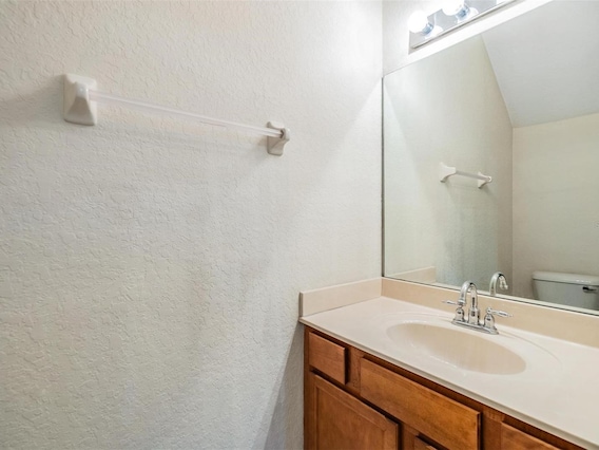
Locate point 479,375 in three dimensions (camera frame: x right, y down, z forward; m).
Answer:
(0.45, 0.38, 0.74)

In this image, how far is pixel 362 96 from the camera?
1.40 meters

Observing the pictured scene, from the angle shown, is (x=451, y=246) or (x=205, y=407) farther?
(x=451, y=246)

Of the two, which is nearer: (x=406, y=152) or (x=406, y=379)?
(x=406, y=379)

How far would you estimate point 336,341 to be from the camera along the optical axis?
1.02m

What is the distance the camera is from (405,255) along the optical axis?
1463 mm

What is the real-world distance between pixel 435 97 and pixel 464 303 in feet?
3.15

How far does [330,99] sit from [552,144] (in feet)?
2.77

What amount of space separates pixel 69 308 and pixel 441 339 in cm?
119

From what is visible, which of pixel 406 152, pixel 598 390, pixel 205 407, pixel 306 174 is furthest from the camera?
pixel 406 152

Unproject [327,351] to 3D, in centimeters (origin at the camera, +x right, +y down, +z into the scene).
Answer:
(10, 45, 104)

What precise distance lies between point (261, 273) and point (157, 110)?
1.99 ft

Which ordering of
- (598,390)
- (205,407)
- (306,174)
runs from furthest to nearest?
(306,174) > (205,407) > (598,390)

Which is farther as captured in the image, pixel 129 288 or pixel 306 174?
pixel 306 174

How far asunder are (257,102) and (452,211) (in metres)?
1.00

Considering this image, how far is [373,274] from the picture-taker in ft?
4.77

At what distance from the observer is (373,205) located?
4.80ft

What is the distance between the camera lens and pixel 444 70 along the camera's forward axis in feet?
4.46

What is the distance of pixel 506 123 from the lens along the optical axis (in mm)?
1211

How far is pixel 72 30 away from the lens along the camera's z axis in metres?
0.73

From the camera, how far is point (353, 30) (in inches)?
53.4

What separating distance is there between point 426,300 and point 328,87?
102cm

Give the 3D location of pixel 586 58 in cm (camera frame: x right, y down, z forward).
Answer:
(99, -57, 102)
